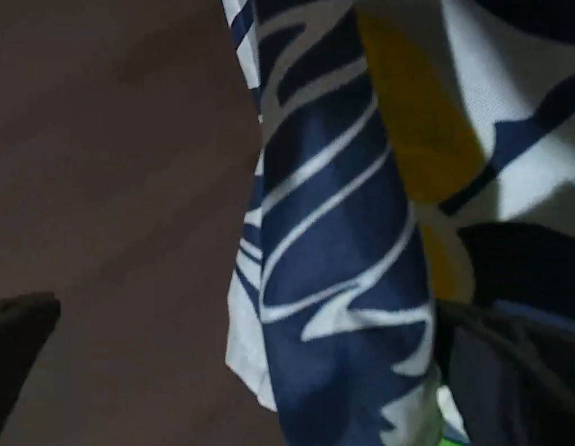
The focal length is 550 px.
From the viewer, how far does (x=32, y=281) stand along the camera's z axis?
2.204ft

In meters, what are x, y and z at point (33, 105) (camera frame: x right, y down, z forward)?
(-0.326, -0.147, 0.661)

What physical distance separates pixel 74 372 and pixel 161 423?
145 millimetres

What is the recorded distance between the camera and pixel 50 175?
676 mm

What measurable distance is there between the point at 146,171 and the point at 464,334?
688 mm

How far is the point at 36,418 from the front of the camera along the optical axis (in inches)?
26.55

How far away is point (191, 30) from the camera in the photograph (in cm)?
77.6

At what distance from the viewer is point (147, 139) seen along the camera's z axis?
74.7 cm

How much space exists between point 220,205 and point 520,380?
0.74m

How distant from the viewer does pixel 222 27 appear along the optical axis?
0.80 m

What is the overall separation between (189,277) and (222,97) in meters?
0.27

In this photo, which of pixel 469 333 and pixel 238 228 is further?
pixel 238 228

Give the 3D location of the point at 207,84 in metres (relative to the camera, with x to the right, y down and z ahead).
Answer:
(-0.117, -0.203, 0.793)

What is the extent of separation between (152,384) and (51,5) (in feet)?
1.75

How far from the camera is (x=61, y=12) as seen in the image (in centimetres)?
67.3

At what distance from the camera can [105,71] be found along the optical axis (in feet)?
2.33

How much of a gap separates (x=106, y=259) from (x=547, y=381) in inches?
27.48

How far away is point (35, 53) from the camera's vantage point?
657 millimetres

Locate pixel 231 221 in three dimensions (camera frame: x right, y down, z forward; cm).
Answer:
(-8.2, 0.0, 82.1)
